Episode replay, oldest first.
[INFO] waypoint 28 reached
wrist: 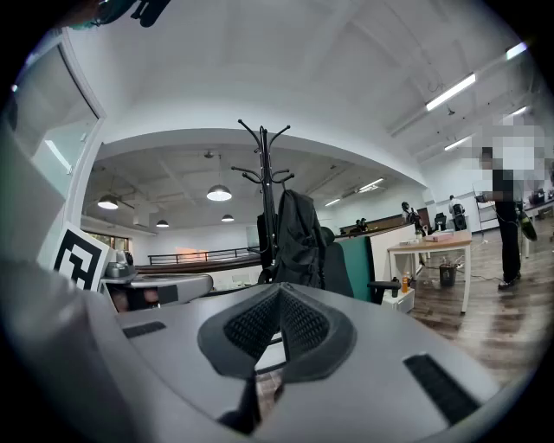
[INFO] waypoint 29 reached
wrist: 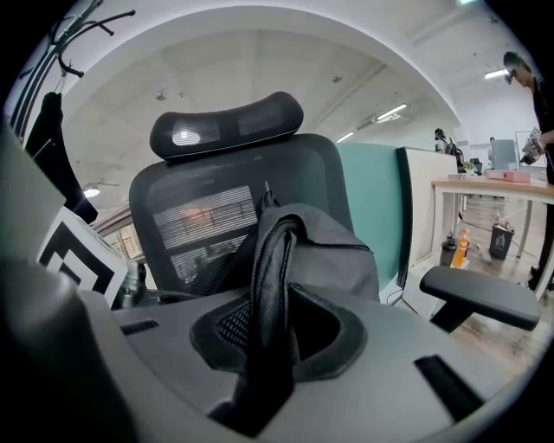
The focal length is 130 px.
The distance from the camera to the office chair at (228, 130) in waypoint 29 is 1 foot.
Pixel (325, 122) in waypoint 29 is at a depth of 13 feet.
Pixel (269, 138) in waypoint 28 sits 4 feet from the camera.
